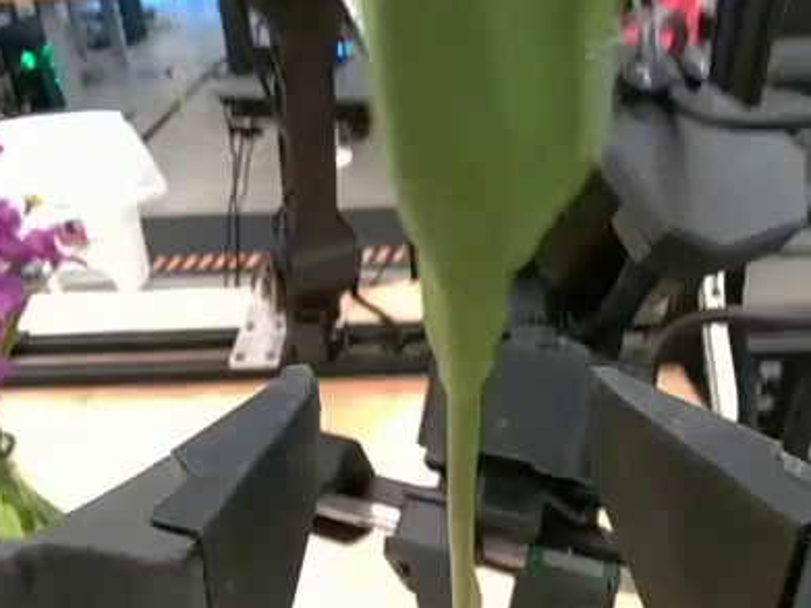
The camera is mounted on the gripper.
The fingertips would draw level with the green vase after a forward move of twenty-eight centimetres.
In the wrist camera view, aligning the jaws with the broad green leaf seen at (517,100) takes a move of zero centimetres right and five centimetres up.
To reach the green vase, the hand has to go left.
To line up on the green vase, the camera view shows the gripper should go down.
